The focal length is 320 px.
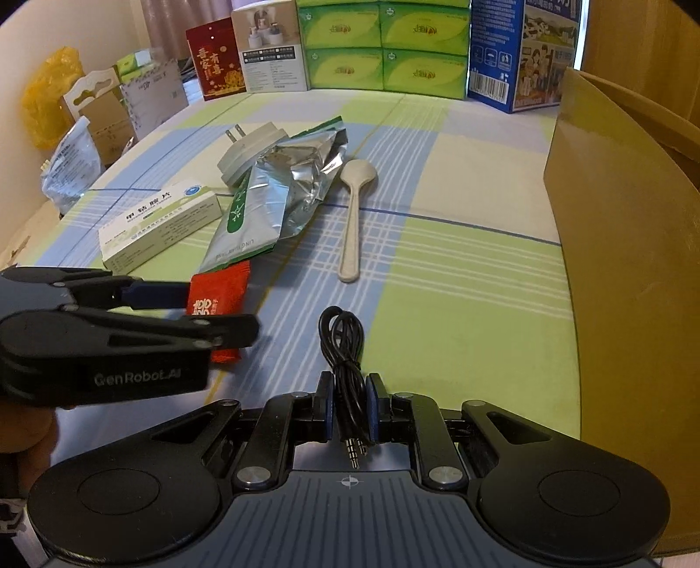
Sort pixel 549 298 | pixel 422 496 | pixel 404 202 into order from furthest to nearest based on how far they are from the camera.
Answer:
1. pixel 404 202
2. pixel 549 298
3. pixel 422 496

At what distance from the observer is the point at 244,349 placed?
0.636ft

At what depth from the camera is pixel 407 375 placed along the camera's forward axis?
176 millimetres

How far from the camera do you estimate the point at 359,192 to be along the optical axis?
281 millimetres

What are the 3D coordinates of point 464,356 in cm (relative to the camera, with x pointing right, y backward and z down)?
(6.7, -18.0, 3.1)

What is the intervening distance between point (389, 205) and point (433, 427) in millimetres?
223

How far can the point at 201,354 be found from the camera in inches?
4.49

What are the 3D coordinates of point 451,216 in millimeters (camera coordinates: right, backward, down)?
(85, -254, -70)

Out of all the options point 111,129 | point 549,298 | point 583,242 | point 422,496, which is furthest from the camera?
point 111,129

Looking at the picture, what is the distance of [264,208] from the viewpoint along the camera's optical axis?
218 mm

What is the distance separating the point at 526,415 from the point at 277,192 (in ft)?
0.716

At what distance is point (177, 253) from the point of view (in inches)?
10.13

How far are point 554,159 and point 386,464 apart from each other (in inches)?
11.64

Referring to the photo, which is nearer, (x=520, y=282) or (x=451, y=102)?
(x=520, y=282)

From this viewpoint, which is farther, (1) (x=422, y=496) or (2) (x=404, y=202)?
(2) (x=404, y=202)

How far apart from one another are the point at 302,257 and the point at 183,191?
15.4 centimetres

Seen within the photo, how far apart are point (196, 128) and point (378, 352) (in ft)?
1.585

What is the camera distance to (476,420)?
77 millimetres

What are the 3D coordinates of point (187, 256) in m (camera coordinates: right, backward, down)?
(-0.135, -0.253, -0.039)

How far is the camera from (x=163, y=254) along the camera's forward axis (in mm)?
259

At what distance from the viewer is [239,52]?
0.443 meters

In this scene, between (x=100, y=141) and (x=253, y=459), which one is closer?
(x=253, y=459)

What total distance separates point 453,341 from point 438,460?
133 mm
